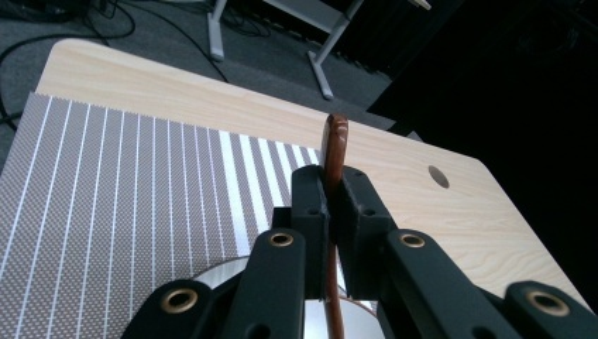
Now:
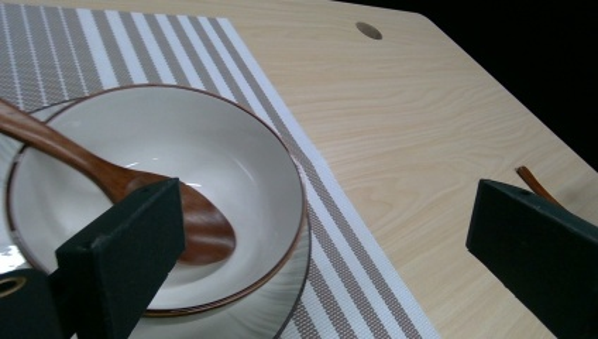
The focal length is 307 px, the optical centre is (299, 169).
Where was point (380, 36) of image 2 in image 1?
[447, 183]
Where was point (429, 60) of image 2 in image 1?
[487, 216]
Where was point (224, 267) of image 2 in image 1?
out of view
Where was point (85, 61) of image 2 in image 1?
[221, 190]
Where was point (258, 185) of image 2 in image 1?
out of view
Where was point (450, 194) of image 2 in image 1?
out of view
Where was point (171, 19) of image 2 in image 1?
[287, 148]
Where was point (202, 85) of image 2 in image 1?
hidden
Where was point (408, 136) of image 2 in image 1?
hidden
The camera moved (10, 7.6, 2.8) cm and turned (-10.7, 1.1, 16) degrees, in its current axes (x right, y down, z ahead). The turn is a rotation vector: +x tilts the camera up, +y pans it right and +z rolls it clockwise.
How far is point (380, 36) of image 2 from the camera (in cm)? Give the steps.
Same point in image 1: (447, 183)
Lens distortion: small
With the camera's turn undone = (447, 183) rotated by (10.7, -1.1, -16) degrees = (433, 85)
Disparity in x = 433 - 380 = 53 px
Pixels from centre = 433 - 299 = 134 px
Depth = (focal length * move right - pixels from centre * move ahead) / disparity = (307 * 10 - 134 * 2.8) / 53 = (3070 - 375.2) / 53 = 2694.8 / 53 = 50.8 cm
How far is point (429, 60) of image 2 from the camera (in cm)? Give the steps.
Same point in image 1: (487, 216)
Lens distortion: small
With the camera's turn undone = (487, 216) rotated by (10.7, -1.1, -16) degrees = (478, 107)
Disparity in x = 478 - 429 = 49 px
Pixels from centre = 478 - 299 = 179 px
Depth = (focal length * move right - pixels from centre * move ahead) / disparity = (307 * 10 - 179 * 2.8) / 49 = (3070 - 501.2) / 49 = 2568.8 / 49 = 52.4 cm
